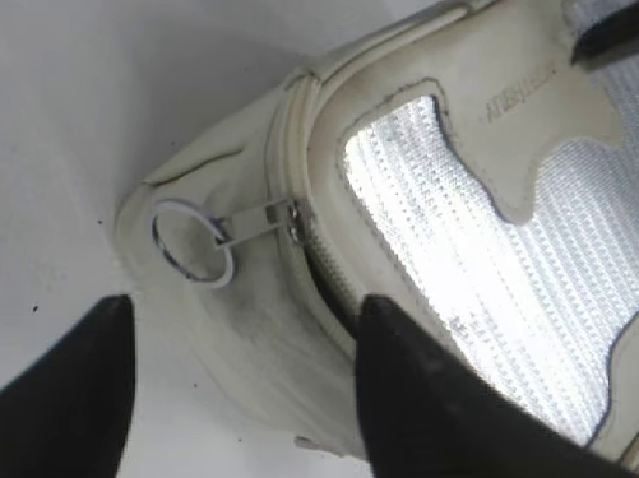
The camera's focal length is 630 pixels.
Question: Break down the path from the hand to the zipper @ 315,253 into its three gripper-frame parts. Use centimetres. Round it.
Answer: right: 2 centimetres, up: 0 centimetres, forward: 3 centimetres

